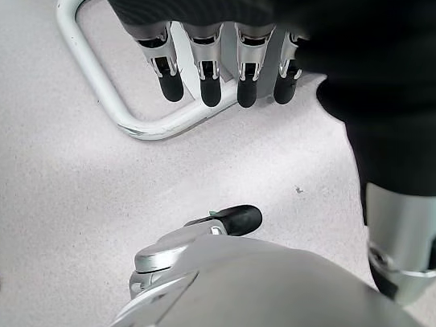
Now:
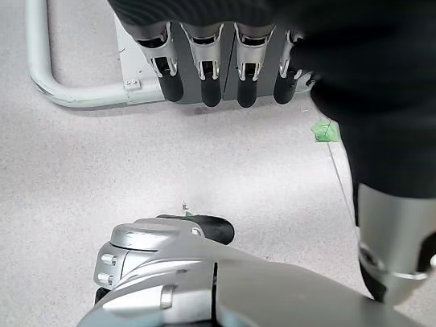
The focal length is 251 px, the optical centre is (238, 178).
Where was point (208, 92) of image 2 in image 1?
on the gripper
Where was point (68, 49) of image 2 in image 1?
[133, 88]
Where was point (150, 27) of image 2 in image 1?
on the gripper
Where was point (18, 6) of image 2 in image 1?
[67, 66]
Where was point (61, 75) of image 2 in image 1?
[138, 114]
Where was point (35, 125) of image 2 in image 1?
[137, 167]
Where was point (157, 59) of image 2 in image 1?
on the gripper
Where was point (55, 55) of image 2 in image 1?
[124, 98]
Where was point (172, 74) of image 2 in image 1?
on the gripper
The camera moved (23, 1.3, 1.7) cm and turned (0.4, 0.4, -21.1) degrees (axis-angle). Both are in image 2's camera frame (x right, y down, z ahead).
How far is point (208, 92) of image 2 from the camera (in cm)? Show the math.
In image 1: it moves with the camera, so can't triangulate
Depth ~ 19.0 cm
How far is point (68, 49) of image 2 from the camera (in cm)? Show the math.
In image 1: (133, 88)
Lens distortion: small
With the camera's turn undone = (133, 88) rotated by (-0.4, -0.4, 21.1) degrees = (170, 58)
Shift in x = 170 - 68 = 102 px
Pixels from centre = 170 - 238 = -68 px
Depth = (focal length * move right - pixels from centre * move ahead) / shift = (251 * 23 - (-68) * 1.7) / 102 = (5773 - (-115.6)) / 102 = 5888.6 / 102 = 57.7 cm
